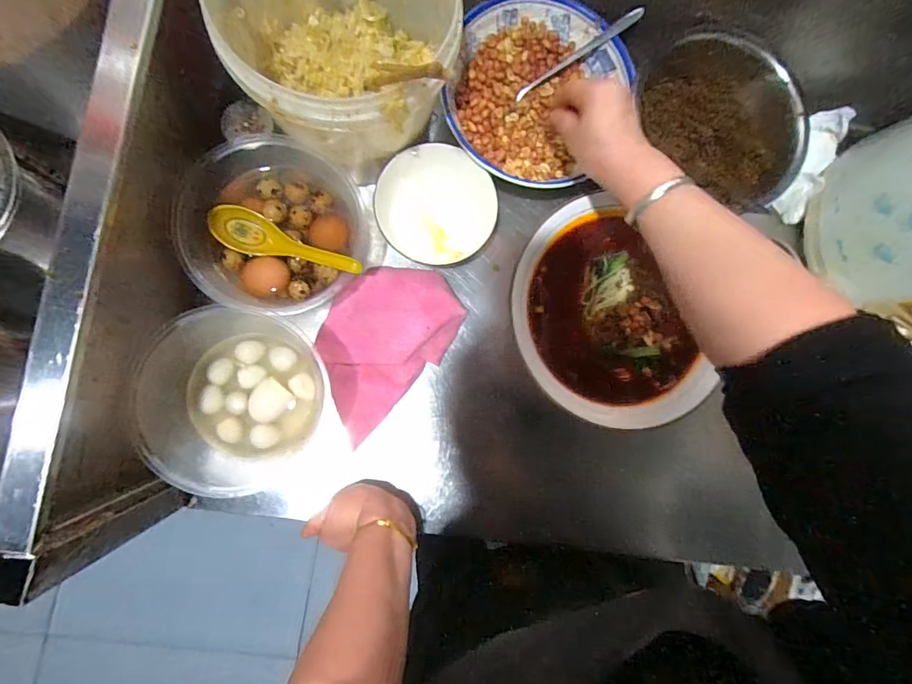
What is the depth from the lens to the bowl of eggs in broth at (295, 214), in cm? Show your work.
Edges: (171, 226), (369, 226)
Physical size across the view: about 19.9 cm
Apparent size = 369 - 171 = 198 px
Focal length: about 430 px
Distance = focal length * physical size / apparent size = 430 * 19.9 / 198 = 43.2 cm
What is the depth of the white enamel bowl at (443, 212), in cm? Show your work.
Edges: (373, 204), (498, 204)
Physical size across the view: about 14.2 cm
Apparent size = 498 - 373 = 125 px
Distance = focal length * physical size / apparent size = 430 * 14.2 / 125 = 48.8 cm
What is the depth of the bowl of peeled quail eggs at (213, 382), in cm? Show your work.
Edges: (130, 401), (324, 401)
Physical size across the view: about 19.3 cm
Apparent size = 324 - 130 = 194 px
Distance = focal length * physical size / apparent size = 430 * 19.3 / 194 = 42.8 cm
